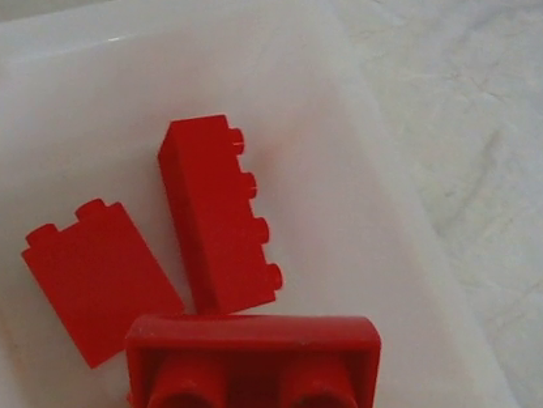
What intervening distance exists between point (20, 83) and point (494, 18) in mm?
242

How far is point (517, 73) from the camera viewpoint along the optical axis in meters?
0.269

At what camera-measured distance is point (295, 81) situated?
14.4cm

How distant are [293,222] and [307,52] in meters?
0.064

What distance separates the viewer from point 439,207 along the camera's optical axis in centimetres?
23.2

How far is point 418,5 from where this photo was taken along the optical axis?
258 mm

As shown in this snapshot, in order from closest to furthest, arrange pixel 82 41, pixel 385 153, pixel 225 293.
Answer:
pixel 82 41 < pixel 385 153 < pixel 225 293

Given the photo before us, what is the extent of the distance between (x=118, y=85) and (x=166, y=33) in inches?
0.75

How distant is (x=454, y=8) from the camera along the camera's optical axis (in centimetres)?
26.5

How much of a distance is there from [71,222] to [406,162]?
143 millimetres

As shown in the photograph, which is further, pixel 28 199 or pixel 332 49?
pixel 28 199

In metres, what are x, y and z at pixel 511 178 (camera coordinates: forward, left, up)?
(0.250, -0.114, 0.012)

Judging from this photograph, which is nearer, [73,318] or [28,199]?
[73,318]

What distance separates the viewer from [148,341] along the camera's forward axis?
6.2 centimetres

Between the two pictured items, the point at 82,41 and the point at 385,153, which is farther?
the point at 385,153

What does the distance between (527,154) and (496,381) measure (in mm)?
161

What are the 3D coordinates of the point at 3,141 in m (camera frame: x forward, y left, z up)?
(0.128, 0.068, 0.016)

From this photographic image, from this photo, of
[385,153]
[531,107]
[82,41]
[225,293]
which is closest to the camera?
[82,41]

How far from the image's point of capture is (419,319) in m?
0.134

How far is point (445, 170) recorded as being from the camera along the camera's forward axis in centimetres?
23.8

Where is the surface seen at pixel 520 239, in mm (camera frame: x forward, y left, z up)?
(243, -116, -17)

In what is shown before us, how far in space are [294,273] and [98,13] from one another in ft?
0.375

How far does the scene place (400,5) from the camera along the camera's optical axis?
0.832ft
